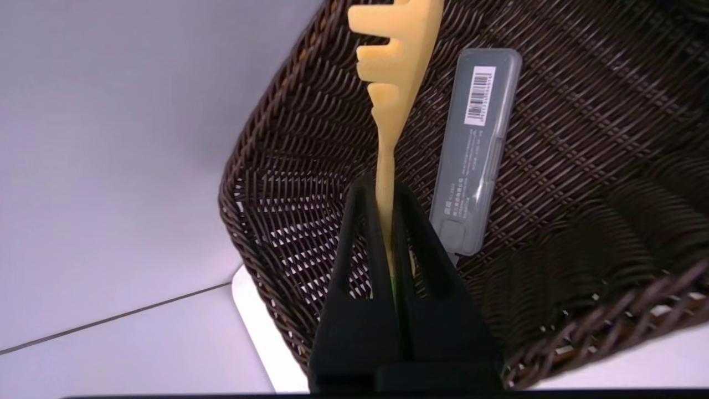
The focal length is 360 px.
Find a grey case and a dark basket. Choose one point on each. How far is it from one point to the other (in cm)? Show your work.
Grey case: pixel (477, 149), depth ≈ 21.8 cm
Dark basket: pixel (277, 138), depth ≈ 23.8 cm
Offset across the image ≈ 12.7 cm
Depth offset = 23.8 - 21.8 = 2.0 cm
Total distance = √(offset across the image² + depth offset²) = √(12.7² + 2.0²) = 12.9 cm
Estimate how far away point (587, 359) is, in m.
0.129
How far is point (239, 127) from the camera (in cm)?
24.5
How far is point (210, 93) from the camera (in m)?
0.210
